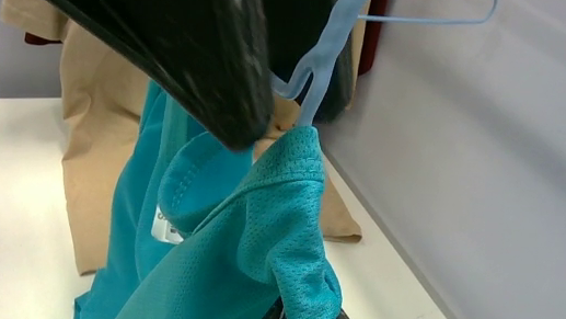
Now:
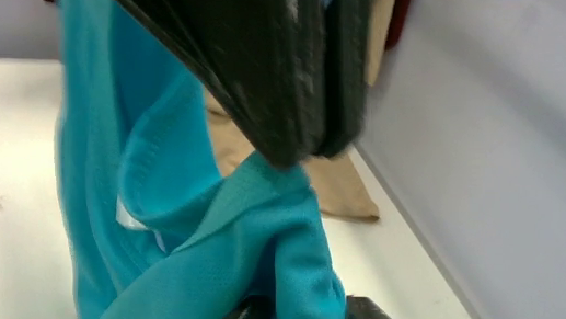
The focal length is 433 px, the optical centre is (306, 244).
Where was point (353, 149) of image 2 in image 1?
[333, 171]
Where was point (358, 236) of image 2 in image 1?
[341, 254]
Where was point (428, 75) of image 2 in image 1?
[401, 98]
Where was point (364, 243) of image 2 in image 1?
[347, 262]
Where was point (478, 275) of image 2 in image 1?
[460, 289]
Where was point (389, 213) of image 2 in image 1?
[371, 231]
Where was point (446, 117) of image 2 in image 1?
[420, 138]
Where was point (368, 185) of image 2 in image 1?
[349, 206]
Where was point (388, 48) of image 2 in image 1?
[361, 73]
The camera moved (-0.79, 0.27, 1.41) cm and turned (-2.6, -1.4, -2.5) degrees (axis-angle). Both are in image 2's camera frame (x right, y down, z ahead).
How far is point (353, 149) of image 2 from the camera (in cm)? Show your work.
Match in image 1: (333, 171)
Lens distortion: small
Corrected for the turn = (333, 171) rotated by (2.6, 1.4, 2.5) degrees = (348, 152)
Shift in x = 348 − 353 = -5 px, too small to triangulate
Depth by eye ≈ 79.7 cm
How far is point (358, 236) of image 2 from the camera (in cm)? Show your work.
Match in image 1: (341, 254)
Lens distortion: small
Corrected for the turn = (341, 254) rotated by (2.6, 1.4, 2.5) degrees = (352, 236)
Shift in x = 352 − 358 = -6 px, too small to triangulate
Depth by eye ≈ 66.8 cm
